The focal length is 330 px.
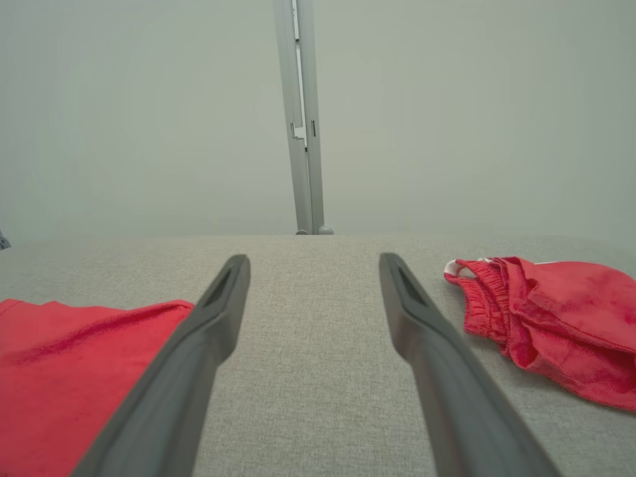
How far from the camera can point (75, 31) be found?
2.323 ft

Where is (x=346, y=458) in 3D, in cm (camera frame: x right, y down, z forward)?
(1.8, 14.2, 21.1)

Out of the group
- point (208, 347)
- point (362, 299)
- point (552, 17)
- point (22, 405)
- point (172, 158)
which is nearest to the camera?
point (208, 347)

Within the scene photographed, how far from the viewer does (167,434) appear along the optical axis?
0.057 metres

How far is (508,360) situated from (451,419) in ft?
0.830

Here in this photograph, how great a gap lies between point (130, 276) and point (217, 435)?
281 mm

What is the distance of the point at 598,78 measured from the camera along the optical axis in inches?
25.26

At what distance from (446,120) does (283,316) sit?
23.28 inches

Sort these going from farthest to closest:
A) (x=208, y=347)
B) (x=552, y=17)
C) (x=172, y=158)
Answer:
1. (x=172, y=158)
2. (x=552, y=17)
3. (x=208, y=347)

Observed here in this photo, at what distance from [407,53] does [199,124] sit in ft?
1.592

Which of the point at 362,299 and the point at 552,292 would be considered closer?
the point at 552,292

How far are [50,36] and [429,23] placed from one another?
85.6 cm

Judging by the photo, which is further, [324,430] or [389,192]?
[389,192]

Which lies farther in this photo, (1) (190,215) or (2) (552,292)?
(1) (190,215)

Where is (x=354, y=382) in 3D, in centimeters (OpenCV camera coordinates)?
(2.8, 11.2, 25.8)

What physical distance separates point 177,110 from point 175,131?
49 millimetres

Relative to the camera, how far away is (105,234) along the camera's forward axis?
3.070 ft

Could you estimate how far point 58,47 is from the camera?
2.378ft

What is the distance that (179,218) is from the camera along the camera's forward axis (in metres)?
0.880

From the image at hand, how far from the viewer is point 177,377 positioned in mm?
66

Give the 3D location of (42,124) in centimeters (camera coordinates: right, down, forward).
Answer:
(-73.2, -30.2, 81.2)

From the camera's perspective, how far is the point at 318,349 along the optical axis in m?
0.289

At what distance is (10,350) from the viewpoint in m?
0.245
